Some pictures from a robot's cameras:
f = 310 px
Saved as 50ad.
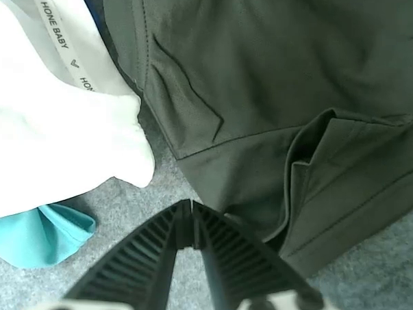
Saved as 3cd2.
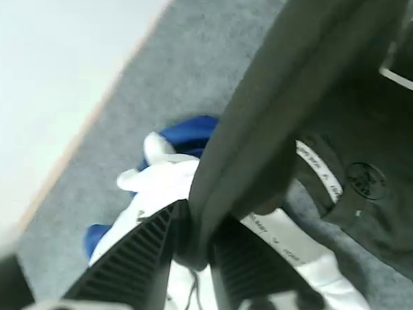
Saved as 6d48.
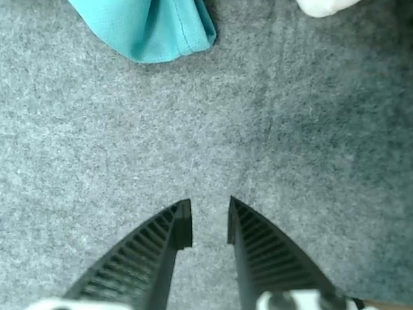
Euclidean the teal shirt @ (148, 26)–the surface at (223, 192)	9.8 centimeters.
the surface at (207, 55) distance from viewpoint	16.5 centimeters.
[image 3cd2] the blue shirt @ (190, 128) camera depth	30.7 centimeters.
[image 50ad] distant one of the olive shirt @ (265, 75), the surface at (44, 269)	The surface at (44, 269).
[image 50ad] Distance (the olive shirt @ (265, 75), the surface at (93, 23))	11.1 centimeters.
